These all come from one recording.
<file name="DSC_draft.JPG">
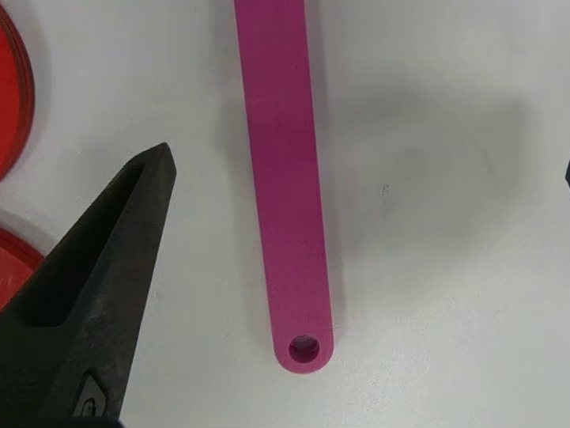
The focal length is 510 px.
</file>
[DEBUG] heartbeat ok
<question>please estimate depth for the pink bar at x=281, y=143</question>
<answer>14.1 cm</answer>
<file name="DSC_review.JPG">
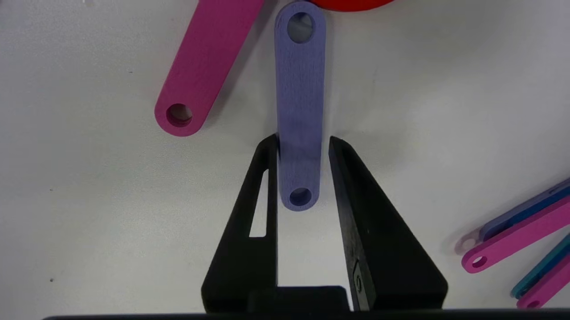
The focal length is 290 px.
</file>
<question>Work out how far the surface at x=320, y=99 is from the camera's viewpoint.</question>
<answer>10.6 cm</answer>
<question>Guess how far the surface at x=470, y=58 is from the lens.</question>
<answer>11.4 cm</answer>
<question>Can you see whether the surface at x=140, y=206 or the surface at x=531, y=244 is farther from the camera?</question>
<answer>The surface at x=531, y=244</answer>
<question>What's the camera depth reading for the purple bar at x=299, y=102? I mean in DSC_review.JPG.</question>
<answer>10.5 cm</answer>
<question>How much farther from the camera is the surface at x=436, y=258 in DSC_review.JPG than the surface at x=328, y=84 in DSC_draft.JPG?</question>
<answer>2.7 cm</answer>
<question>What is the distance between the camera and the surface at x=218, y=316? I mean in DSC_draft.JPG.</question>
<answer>15.8 cm</answer>
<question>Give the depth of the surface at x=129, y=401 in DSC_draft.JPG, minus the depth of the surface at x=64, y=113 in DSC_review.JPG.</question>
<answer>6.3 cm</answer>
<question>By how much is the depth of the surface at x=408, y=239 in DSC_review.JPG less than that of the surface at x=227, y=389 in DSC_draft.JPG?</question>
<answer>9.0 cm</answer>
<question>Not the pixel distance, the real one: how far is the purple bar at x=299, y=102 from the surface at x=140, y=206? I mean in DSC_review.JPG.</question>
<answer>8.1 cm</answer>
